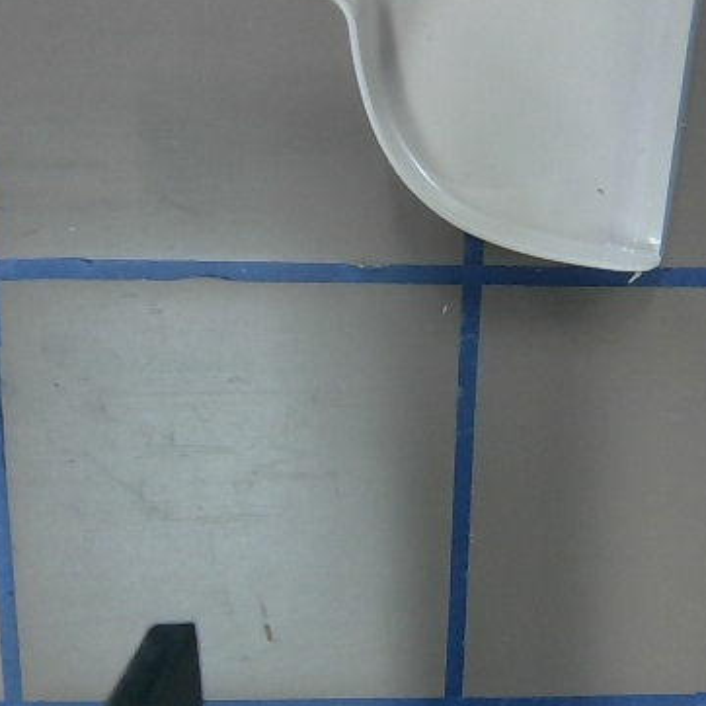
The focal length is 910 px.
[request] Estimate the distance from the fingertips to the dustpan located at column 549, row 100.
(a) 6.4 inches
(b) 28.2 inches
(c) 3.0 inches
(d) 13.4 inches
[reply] (d) 13.4 inches
